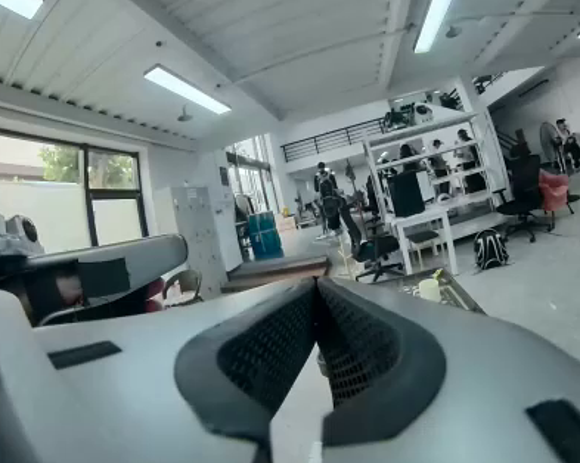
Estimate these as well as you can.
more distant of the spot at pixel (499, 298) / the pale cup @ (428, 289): spot at pixel (499, 298)
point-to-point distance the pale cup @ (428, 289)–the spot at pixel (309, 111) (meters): 3.57
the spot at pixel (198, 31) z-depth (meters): 1.40
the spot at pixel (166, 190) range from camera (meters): 3.12
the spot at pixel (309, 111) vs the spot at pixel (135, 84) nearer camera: spot at pixel (135, 84)
